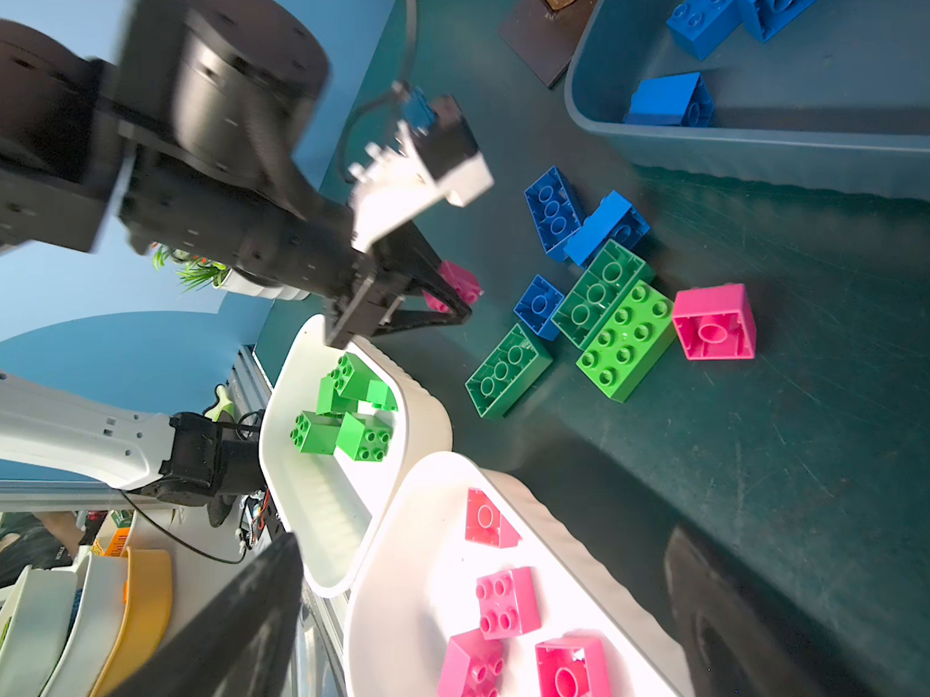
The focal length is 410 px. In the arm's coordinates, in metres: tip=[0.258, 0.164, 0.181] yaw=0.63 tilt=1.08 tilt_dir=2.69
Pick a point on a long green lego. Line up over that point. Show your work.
Long green lego: at (518, 360)
Going straight down, the gripper lands at: (689, 529)
Error right in the image ~ -0.091 m
Error up in the image ~ 0.105 m
Image right, in the arm's axes = (cos(yaw), sin(yaw)) = (cos(0.63), sin(0.63)) = (0.808, 0.589)
Image up, in the arm's axes = (-sin(yaw), cos(yaw)) = (-0.589, 0.808)
Move = error right * image right + error up * image up = -0.091 * (0.808, 0.589) + 0.105 * (-0.589, 0.808) = (-0.135, 0.031) m
Target = tip + move = (0.258, 0.164) + (-0.135, 0.031) = (0.123, 0.195) m
Length of the move = sqrt((-0.135)**2 + 0.031**2) = 0.139 m
Lined up before moving (within 0.02 m)? 0.139 >= 0.02, so no
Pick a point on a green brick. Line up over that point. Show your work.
Green brick: at (636, 335)
Going straight down, the gripper lands at: (689, 529)
Error right in the image ~ -0.003 m
Error up in the image ~ 0.096 m
Image right, in the arm's axes = (cos(yaw), sin(yaw)) = (cos(0.63), sin(0.63)) = (0.808, 0.589)
Image up, in the arm's axes = (-sin(yaw), cos(yaw)) = (-0.589, 0.808)
Move = error right * image right + error up * image up = -0.003 * (0.808, 0.589) + 0.096 * (-0.589, 0.808) = (-0.059, 0.076) m
Target = tip + move = (0.258, 0.164) + (-0.059, 0.076) = (0.199, 0.240) m
Length of the move = sqrt((-0.059)**2 + 0.076**2) = 0.096 m
Lined up before moving (within 0.02 m)? 0.096 >= 0.02, so no
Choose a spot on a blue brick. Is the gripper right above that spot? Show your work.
Blue brick: at (543, 297)
Going straight down, the gripper lands at: (689, 529)
Error right in the image ~ -0.063 m
Error up in the image ~ 0.140 m
Image right, in the arm's axes = (cos(yaw), sin(yaw)) = (cos(0.63), sin(0.63)) = (0.808, 0.589)
Image up, in the arm's axes = (-sin(yaw), cos(yaw)) = (-0.589, 0.808)
Move = error right * image right + error up * image up = -0.063 * (0.808, 0.589) + 0.140 * (-0.589, 0.808) = (-0.133, 0.076) m
Target = tip + move = (0.258, 0.164) + (-0.133, 0.076) = (0.125, 0.240) m
Length of the move = sqrt((-0.133)**2 + 0.076**2) = 0.153 m
Lined up (within 0.02 m)? 0.153 >= 0.02, so no
